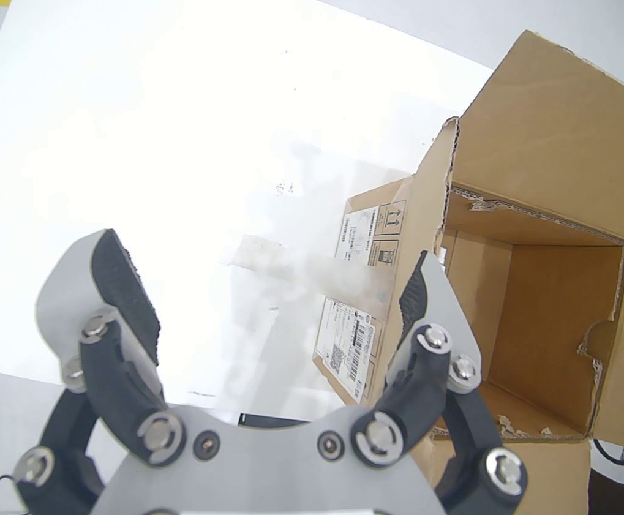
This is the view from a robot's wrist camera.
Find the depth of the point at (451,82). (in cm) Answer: 46.1 centimetres
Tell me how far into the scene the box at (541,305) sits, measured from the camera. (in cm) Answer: 44.7 centimetres
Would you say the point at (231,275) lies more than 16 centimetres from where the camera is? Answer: yes
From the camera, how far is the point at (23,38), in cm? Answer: 28.3 centimetres
